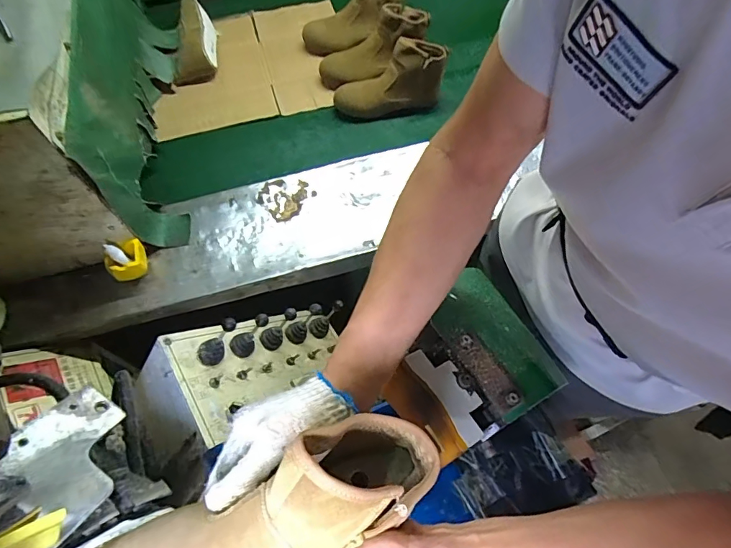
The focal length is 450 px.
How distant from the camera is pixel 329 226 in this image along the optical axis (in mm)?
901

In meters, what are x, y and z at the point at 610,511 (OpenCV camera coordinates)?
(0.184, 0.179, 0.336)

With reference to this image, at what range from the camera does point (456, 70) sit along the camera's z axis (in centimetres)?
115.5

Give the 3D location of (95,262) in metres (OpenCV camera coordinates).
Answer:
(-0.515, -0.023, 0.851)

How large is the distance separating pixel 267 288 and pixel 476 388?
53.3cm

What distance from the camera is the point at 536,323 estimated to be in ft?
2.078

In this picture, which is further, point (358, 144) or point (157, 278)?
point (358, 144)

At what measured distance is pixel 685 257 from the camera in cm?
25.7

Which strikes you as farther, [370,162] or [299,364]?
[370,162]

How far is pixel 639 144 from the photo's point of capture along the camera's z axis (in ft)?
0.840

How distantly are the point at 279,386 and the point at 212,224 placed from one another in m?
0.370

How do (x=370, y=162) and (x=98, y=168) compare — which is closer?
(x=98, y=168)

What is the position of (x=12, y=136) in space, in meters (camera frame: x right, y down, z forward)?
(-0.466, -0.182, 0.590)

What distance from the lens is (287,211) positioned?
3.035ft

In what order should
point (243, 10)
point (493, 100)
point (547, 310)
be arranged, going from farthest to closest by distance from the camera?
point (243, 10)
point (547, 310)
point (493, 100)

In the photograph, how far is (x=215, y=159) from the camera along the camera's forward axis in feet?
3.494

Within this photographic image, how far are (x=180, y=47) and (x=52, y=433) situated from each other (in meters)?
1.056

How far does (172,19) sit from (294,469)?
4.682 ft

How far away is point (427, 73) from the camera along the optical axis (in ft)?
3.450

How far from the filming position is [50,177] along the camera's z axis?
656mm

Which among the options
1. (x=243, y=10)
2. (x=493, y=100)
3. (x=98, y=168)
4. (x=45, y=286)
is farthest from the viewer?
(x=243, y=10)

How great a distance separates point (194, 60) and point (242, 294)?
2.183ft

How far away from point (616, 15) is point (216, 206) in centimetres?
82.4
